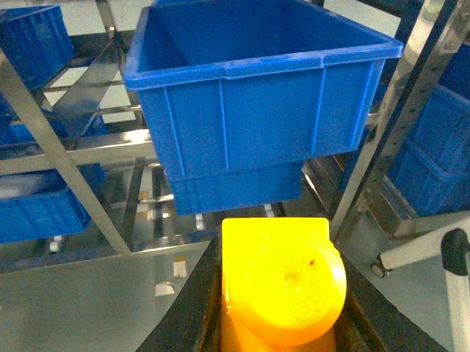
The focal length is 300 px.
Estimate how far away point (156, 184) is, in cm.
138.0
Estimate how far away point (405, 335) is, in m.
0.061
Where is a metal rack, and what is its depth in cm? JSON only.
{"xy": [62, 172], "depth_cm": 59.1}
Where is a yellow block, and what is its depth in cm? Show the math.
Location: (283, 281)
Edge pixels: (222, 282), (346, 282)
Size in the image = 346 − 222 = 124 px
Actual size ≈ 2.9 cm
Distance = focal length × actual size / size in the image = 300 × 2.9 / 124 = 7.0 cm
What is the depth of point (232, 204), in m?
0.959
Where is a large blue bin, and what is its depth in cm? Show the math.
Location: (253, 103)
Edge pixels: (138, 97), (400, 53)
Size in the image = √((400 − 138)² + (97 − 53)²) = 266 px
Actual size ≈ 33.3 cm
Distance = focal length × actual size / size in the image = 300 × 33.3 / 266 = 37.6 cm
